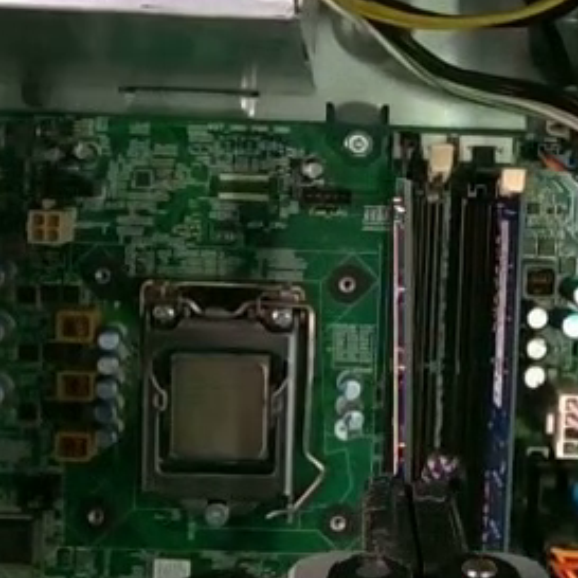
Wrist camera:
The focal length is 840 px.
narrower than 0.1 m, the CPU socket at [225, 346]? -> Yep
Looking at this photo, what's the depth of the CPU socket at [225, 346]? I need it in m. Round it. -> Approximately 0.25 m
